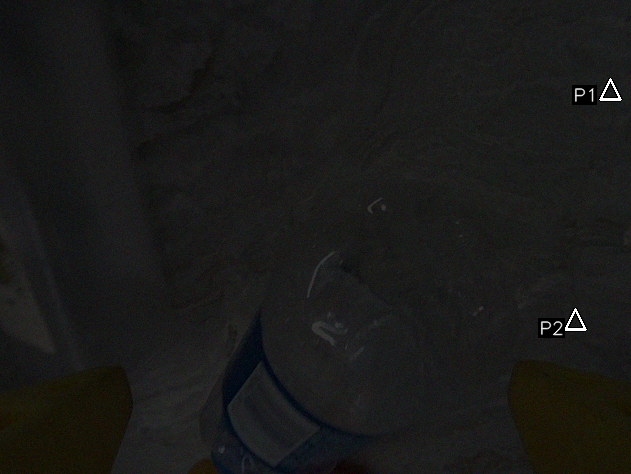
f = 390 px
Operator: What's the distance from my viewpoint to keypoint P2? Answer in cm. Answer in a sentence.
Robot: The camera sees keypoint P2 at a depth of 11.8 cm.
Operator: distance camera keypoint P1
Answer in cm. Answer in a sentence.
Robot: Keypoint P1 lies at roughly 9.3 cm from the camera.
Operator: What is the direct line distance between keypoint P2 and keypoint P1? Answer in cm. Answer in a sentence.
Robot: Keypoint P1 lies at a distance from keypoint P2 of about 6.7 cm.
